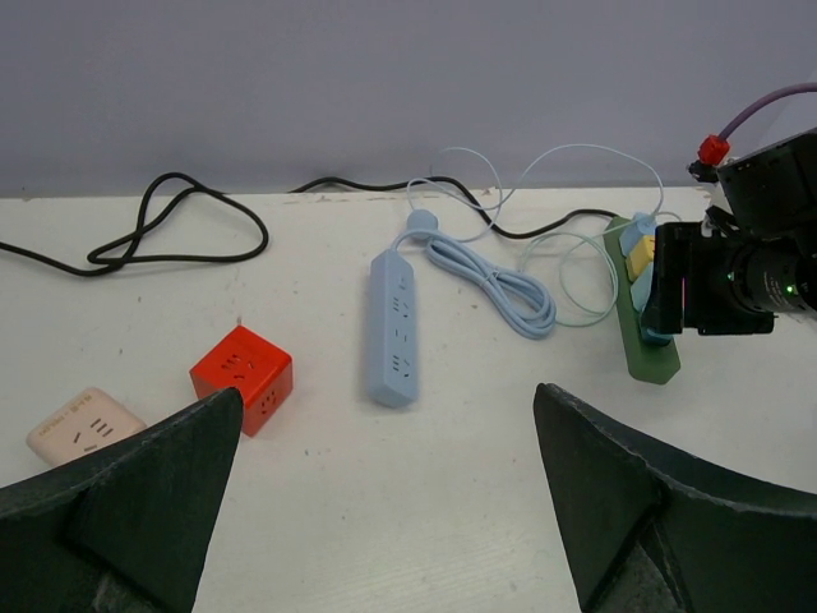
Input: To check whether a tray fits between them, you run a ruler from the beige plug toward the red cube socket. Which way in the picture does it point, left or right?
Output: Right.
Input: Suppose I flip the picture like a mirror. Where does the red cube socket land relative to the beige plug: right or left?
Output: Left.
